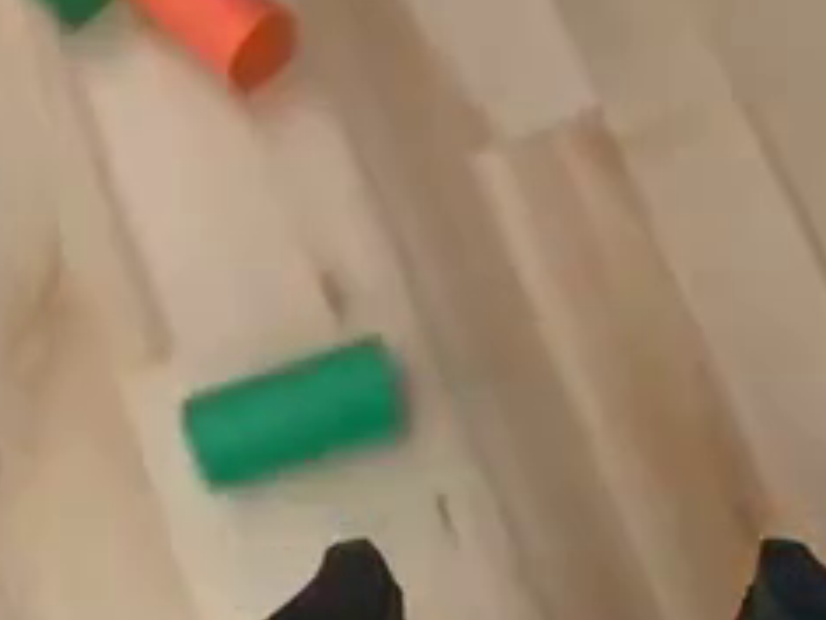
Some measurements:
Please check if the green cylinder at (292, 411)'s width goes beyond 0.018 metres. yes
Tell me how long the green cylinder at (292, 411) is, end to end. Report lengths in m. 0.064
